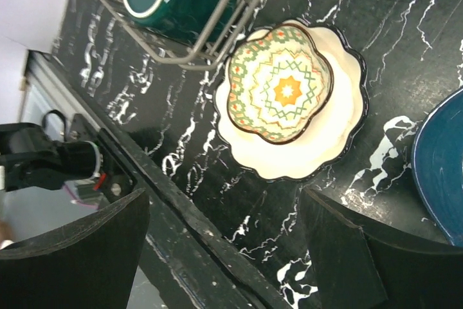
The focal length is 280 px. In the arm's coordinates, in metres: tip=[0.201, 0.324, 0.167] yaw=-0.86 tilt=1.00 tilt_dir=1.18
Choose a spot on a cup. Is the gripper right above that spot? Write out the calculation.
Cup: pixel (176, 18)
Spot straight below the gripper: (290, 175)
Error right in the image ≈ -0.102 m
Error up in the image ≈ 0.148 m
Image right, in the arm's axes = (cos(yaw), sin(yaw)) = (cos(-0.86), sin(-0.86)) = (0.652, -0.758)
Image up, in the arm's axes = (-sin(yaw), cos(yaw)) = (0.758, 0.652)
Move = error right × image right + error up × image up = -0.102 × (0.652, -0.758) + 0.148 × (0.758, 0.652) = (0.046, 0.174) m
Goal = tip + move = (0.201, 0.324) + (0.046, 0.174) = (0.247, 0.498) m
Distance to move = √(0.046² + 0.174²) = 0.180 m
Lined up (within 0.02 m)? 0.180 ≥ 0.02, so no
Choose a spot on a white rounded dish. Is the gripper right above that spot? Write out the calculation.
White rounded dish: pixel (291, 160)
Spot straight below the gripper: (290, 175)
Error right in the image ≈ 0.001 m
Error up in the image ≈ 0.012 m
Image right, in the arm's axes = (cos(yaw), sin(yaw)) = (cos(-0.86), sin(-0.86)) = (0.652, -0.758)
Image up, in the arm's axes = (-sin(yaw), cos(yaw)) = (0.758, 0.652)
Move = error right × image right + error up × image up = 0.001 × (0.652, -0.758) + 0.012 × (0.758, 0.652) = (0.010, 0.007) m
Goal = tip + move = (0.201, 0.324) + (0.010, 0.007) = (0.211, 0.331) m
Distance to move = √(0.010² + 0.007²) = 0.012 m
Lined up (within 0.02 m)? 0.012 < 0.02, so yes
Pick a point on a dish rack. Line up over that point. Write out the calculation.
Dish rack: pixel (177, 49)
Spot straight below the gripper: (290, 175)
Error right in the image ≈ -0.165 m
Error up in the image ≈ 0.151 m
Image right, in the arm's axes = (cos(yaw), sin(yaw)) = (cos(-0.86), sin(-0.86)) = (0.652, -0.758)
Image up, in the arm's axes = (-sin(yaw), cos(yaw)) = (0.758, 0.652)
Move = error right × image right + error up × image up = -0.165 × (0.652, -0.758) + 0.151 × (0.758, 0.652) = (0.007, 0.224) m
Goal = tip + move = (0.201, 0.324) + (0.007, 0.224) = (0.208, 0.548) m
Distance to move = √(0.007² + 0.224²) = 0.224 m
Already lined up (within 0.02 m)? 0.224 ≥ 0.02, so no
